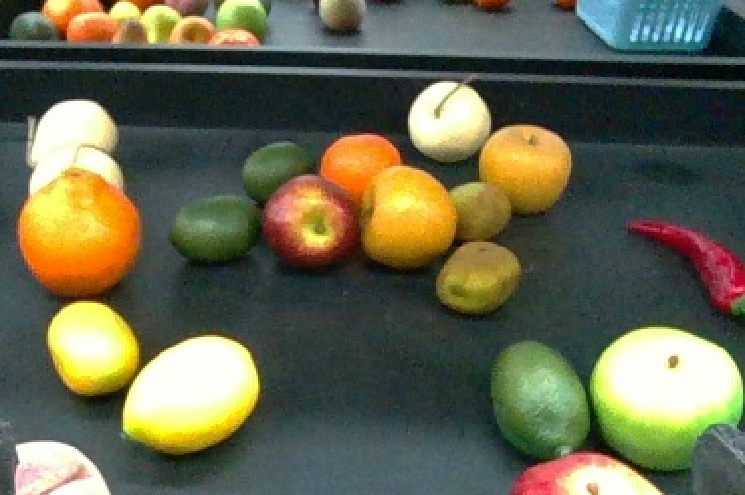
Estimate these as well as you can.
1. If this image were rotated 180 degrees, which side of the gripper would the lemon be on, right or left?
right
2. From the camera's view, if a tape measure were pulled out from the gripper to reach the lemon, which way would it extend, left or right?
left
